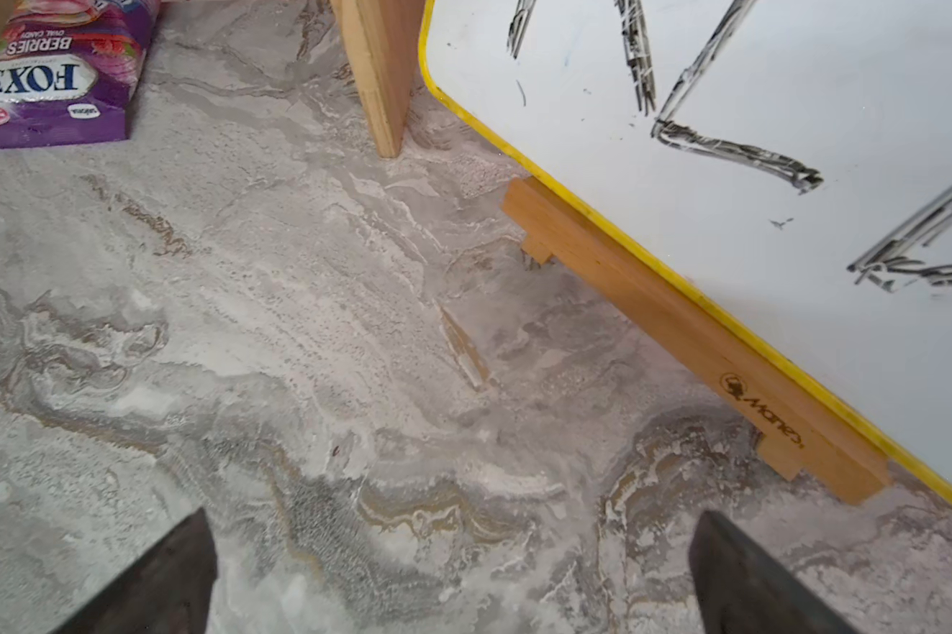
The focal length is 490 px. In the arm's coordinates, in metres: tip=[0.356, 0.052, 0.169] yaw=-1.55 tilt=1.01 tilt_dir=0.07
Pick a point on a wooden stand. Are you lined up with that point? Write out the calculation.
Wooden stand: pixel (807, 440)
Where the gripper would land, going straight down: (471, 566)
Gap right in the image ≈ 0.135 m
Gap up in the image ≈ 0.040 m
Image right, in the arm's axes = (cos(yaw), sin(yaw)) = (cos(-1.55), sin(-1.55)) = (0.021, -1.000)
Image up, in the arm's axes = (-sin(yaw), cos(yaw)) = (1.000, 0.021)
Move = gap right * image right + gap up * image up = 0.135 * (0.021, -1.000) + 0.040 * (1.000, 0.021) = (0.043, -0.134) m
Goal = tip + move = (0.356, 0.052) + (0.043, -0.134) = (0.399, -0.082) m
Length of the move = sqrt(0.043^2 + (-0.134)^2) = 0.141 m
Lined up (within 0.02 m)? 0.141 >= 0.02, so no
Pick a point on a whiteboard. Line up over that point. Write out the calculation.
Whiteboard: pixel (873, 176)
Where the gripper would land, going straight down: (471, 566)
Gap right in the image ≈ 0.144 m
Gap up in the image ≈ 0.107 m
Image right, in the arm's axes = (cos(yaw), sin(yaw)) = (cos(-1.55), sin(-1.55)) = (0.021, -1.000)
Image up, in the arm's axes = (-sin(yaw), cos(yaw)) = (1.000, 0.021)
Move = gap right * image right + gap up * image up = 0.144 * (0.021, -1.000) + 0.107 * (1.000, 0.021) = (0.110, -0.142) m
Goal = tip + move = (0.356, 0.052) + (0.110, -0.142) = (0.466, -0.090) m
Length of the move = sqrt(0.110^2 + (-0.142)^2) = 0.180 m
Lined up before moving (within 0.02 m)? 0.180 >= 0.02, so no
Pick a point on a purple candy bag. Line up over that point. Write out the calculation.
Purple candy bag: pixel (53, 86)
Where the gripper would land, going straight down: (471, 566)
Gap right in the image ≈ -0.313 m
Gap up in the image ≈ 0.292 m
Image right, in the arm's axes = (cos(yaw), sin(yaw)) = (cos(-1.55), sin(-1.55)) = (0.021, -1.000)
Image up, in the arm's axes = (-sin(yaw), cos(yaw)) = (1.000, 0.021)
Move = gap right * image right + gap up * image up = -0.313 * (0.021, -1.000) + 0.292 * (1.000, 0.021) = (0.285, 0.319) m
Goal = tip + move = (0.356, 0.052) + (0.285, 0.319) = (0.641, 0.371) m
Length of the move = sqrt(0.285^2 + 0.319^2) = 0.428 m
Lined up before moving (within 0.02 m)? 0.428 >= 0.02, so no
